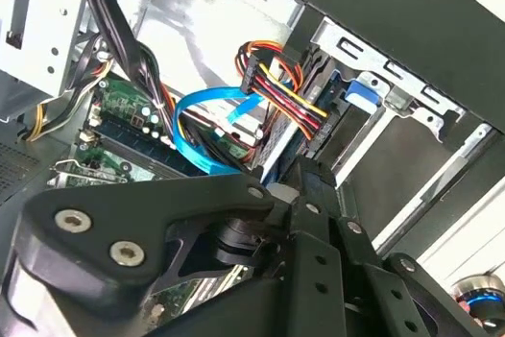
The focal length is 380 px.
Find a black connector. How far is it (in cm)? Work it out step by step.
Pixel: (263, 55)
Opposite edges: (241, 89), (268, 49)
Size in pixels = √((268 − 241)² + (89 − 49)²) = 48 px
Real size ≈ 2.6 cm
Depth = focal length × real size / size in pixels = 380 × 2.6 / 48 = 20.6 cm
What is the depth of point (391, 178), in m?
0.296
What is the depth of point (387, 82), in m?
0.188
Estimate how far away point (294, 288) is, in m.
0.078
